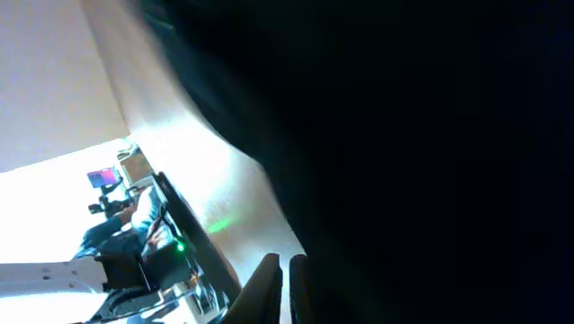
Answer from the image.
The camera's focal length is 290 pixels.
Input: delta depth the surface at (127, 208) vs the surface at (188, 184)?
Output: 166.7 centimeters, approximately.
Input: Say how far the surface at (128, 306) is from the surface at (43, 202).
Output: That's roughly 216.6 centimeters.
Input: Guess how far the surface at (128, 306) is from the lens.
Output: Close to 41.3 centimeters.
